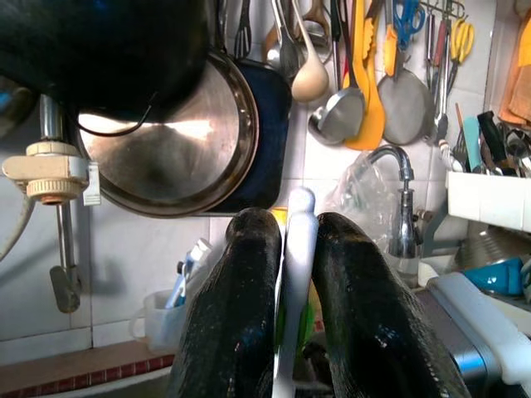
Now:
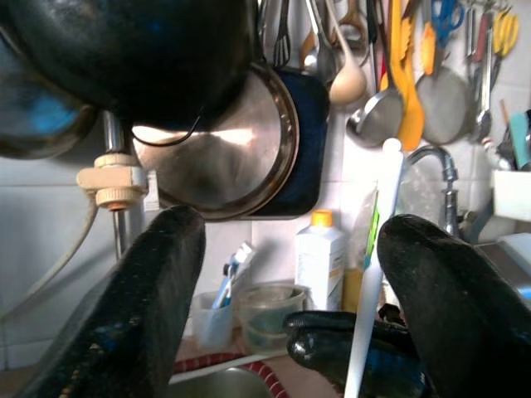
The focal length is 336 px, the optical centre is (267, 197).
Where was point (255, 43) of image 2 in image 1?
[216, 33]
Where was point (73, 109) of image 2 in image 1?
[5, 91]
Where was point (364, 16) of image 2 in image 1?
[328, 14]
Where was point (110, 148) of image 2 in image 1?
[46, 136]
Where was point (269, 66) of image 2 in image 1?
[229, 58]
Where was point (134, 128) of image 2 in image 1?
[80, 116]
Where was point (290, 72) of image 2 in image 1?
[252, 65]
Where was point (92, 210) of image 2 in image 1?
[27, 203]
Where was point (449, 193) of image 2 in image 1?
[405, 193]
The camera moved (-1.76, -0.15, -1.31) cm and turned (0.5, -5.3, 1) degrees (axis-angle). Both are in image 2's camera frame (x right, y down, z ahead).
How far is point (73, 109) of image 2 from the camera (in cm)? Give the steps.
Same point in image 1: (5, 91)
Lens distortion: small
Without the rotation = (5, 91) rotated by (-0.5, 5.3, -1) degrees = (51, 105)
Disparity in x = 51 − 73 = -22 px
Pixels from centre = 51 − 267 = -216 px
Depth = (focal length × move right − pixels from centre × move ahead) / disparity = (336 × (-1.76) − (-216) × (-1.31)) / (-22) = (-591.36 − 282.96) / (-22) = -874.32 / (-22) = 39.7 cm
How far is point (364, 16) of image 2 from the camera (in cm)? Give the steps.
Same point in image 1: (328, 14)
Lens distortion: small
Without the rotation = (328, 14) rotated by (-0.5, 5.3, -1) degrees = (357, 13)
Disparity in x = 357 − 364 = -7 px, too small to triangulate
Depth ≈ 62.8 cm
